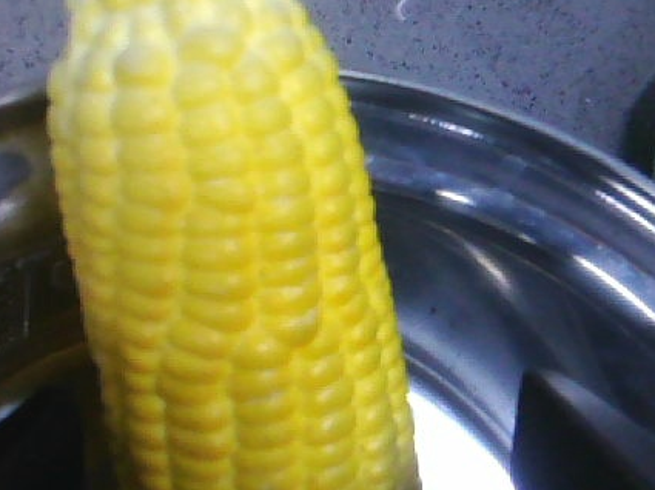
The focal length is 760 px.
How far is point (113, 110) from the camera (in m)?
0.085
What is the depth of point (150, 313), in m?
0.090
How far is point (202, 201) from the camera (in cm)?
8.5
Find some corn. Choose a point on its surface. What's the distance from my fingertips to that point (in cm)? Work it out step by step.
Where the fingertips would meet: at (300, 434), depth ≈ 12.0 cm
Corn: at (213, 181), depth ≈ 8.5 cm
Forward = object depth − fingertip depth = 8.5 − 12.0 = -3.5 cm
Right of the fingertips ≈ -1.0 cm
Down from the fingertips ≈ -3.7 cm
Straight-line distance = √(forward² + right² + down²) = √((-3.5)² + (-1.0)² + (-3.7)²) = 5.2 cm
